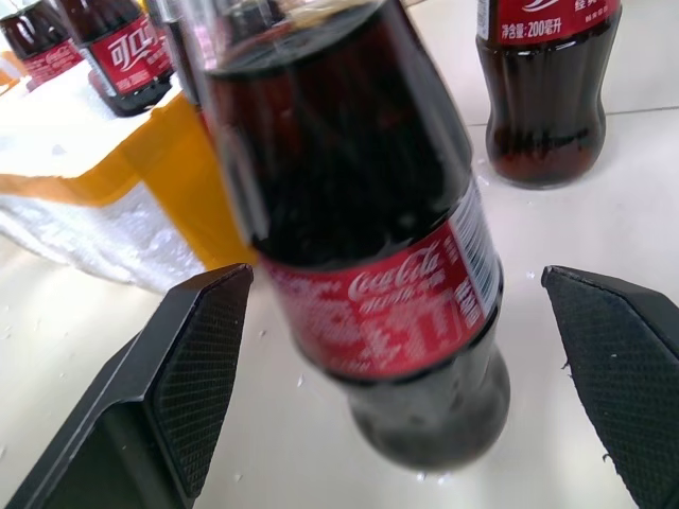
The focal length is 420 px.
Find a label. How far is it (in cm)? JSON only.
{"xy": [528, 21], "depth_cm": 16.7}
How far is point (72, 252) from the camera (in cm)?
25.0
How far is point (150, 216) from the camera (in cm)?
18.3
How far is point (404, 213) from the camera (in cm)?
7.6
